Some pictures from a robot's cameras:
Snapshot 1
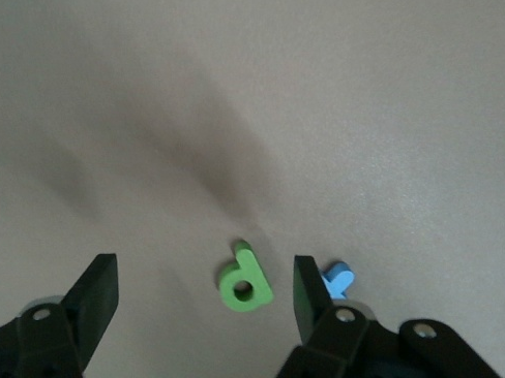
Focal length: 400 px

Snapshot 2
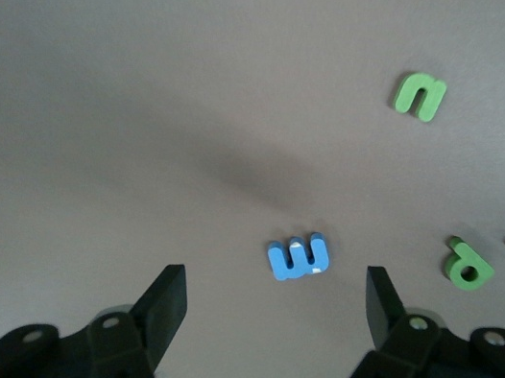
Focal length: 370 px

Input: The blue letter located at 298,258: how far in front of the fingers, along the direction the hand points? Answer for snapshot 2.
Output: 6.9 centimeters.
